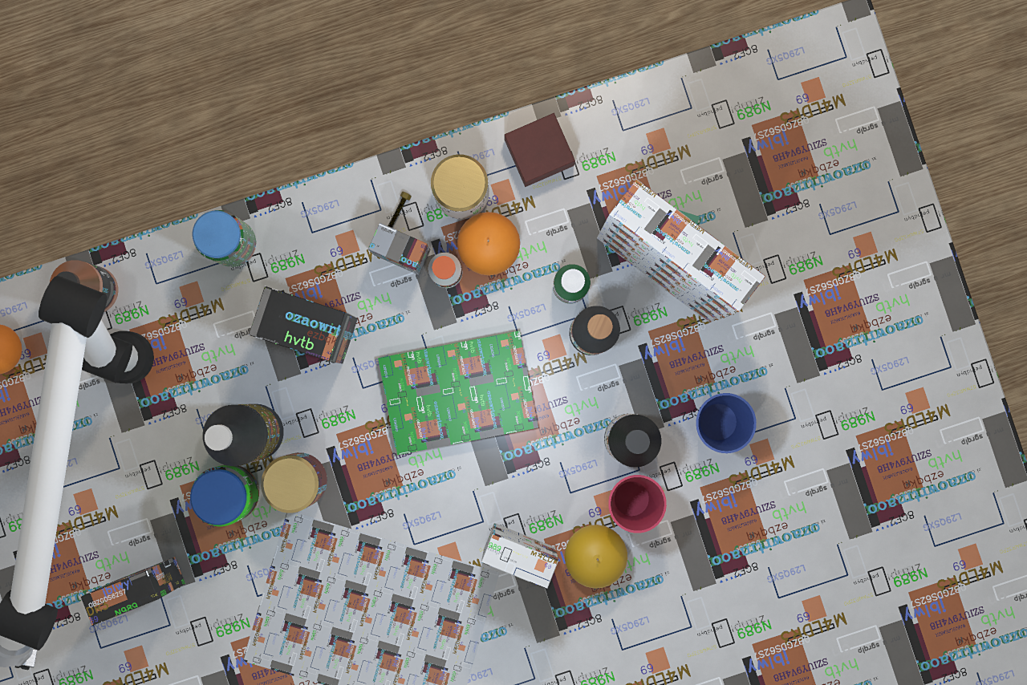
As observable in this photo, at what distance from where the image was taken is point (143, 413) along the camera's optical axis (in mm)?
2329

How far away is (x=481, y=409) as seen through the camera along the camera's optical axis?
2.305m

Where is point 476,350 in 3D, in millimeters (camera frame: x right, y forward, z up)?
(-49, 2308, -11)

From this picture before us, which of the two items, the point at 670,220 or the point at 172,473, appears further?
the point at 172,473

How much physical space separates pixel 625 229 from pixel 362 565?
2.013 feet

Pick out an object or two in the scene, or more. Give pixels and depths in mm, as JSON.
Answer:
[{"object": "bottle", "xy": [445, 270], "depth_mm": 2245}, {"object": "box", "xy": [539, 149], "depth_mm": 2287}]

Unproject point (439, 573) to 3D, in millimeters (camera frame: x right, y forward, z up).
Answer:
(-100, 2323, -310)

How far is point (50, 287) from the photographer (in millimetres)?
1939

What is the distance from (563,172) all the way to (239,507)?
24.42 inches

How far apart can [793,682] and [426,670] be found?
1.615ft

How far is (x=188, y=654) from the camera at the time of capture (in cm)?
232.0

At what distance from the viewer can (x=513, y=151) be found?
2.287m

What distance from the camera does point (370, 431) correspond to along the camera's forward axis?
7.640 feet

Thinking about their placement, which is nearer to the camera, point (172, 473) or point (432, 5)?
point (172, 473)

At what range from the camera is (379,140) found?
298.1cm

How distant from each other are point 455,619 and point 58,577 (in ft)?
1.757

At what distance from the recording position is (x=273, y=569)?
2.323 metres

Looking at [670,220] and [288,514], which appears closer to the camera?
[670,220]
